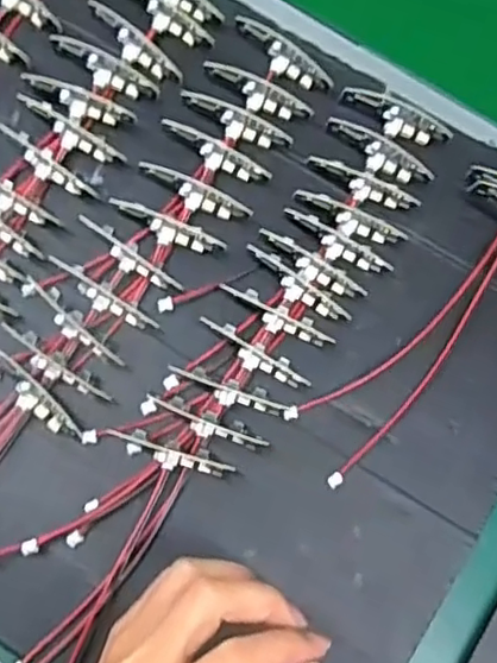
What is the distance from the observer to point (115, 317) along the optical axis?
0.392 meters

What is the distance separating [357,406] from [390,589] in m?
0.093

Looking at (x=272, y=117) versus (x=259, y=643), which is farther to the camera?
(x=272, y=117)

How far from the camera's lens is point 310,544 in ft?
1.205

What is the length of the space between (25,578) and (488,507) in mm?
236

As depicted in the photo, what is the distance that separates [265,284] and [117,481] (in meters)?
0.130

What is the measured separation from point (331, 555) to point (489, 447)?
0.102 m

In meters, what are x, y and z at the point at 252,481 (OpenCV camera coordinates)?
(0.002, 0.076, 0.373)

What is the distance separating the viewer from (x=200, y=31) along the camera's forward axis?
17.00 inches

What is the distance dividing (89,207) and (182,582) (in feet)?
0.712

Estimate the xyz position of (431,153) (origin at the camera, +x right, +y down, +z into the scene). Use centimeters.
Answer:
(10.2, -9.9, 42.4)

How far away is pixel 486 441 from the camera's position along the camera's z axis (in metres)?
0.389

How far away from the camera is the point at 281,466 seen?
1.229 feet

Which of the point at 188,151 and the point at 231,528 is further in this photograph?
the point at 188,151

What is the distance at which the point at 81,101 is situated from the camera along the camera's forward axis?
0.417 meters

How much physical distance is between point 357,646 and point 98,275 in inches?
9.10

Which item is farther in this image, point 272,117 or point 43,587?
point 272,117

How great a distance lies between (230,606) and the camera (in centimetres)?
28.2

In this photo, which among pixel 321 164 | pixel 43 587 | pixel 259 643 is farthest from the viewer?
pixel 321 164

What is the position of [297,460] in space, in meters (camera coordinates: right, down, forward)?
(0.025, 0.066, 0.376)

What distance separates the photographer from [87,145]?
0.415 metres

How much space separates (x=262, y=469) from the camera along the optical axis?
0.374 metres

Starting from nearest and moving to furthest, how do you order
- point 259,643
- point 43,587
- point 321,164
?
point 259,643 → point 43,587 → point 321,164
